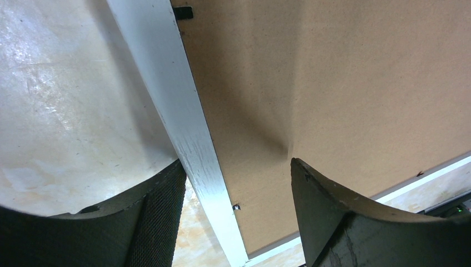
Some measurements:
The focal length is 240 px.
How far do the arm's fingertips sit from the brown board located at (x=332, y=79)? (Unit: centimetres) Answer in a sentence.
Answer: The distance separating the brown board located at (x=332, y=79) from the fingertips is 7.3 centimetres.
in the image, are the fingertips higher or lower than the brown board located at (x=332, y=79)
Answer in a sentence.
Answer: The fingertips are lower in the image.
